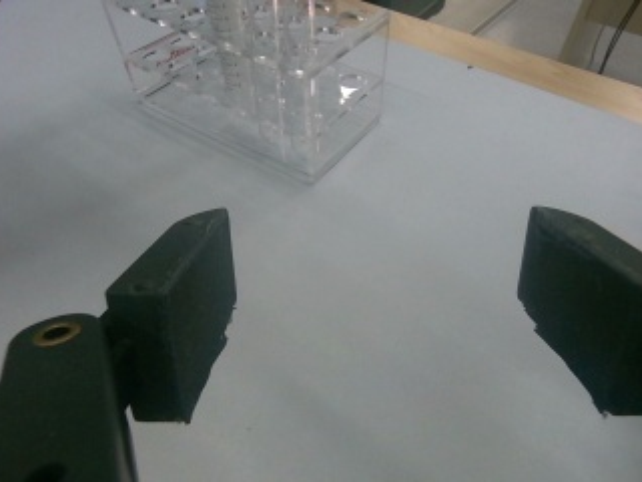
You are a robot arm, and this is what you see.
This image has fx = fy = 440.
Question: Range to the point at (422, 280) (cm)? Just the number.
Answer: 21.6

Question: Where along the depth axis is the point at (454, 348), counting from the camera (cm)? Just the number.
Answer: 19.2

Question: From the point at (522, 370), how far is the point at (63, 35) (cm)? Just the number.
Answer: 43.0

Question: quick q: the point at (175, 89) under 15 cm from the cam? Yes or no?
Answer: no

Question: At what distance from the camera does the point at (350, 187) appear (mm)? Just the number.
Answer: 259

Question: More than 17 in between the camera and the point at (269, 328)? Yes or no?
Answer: no

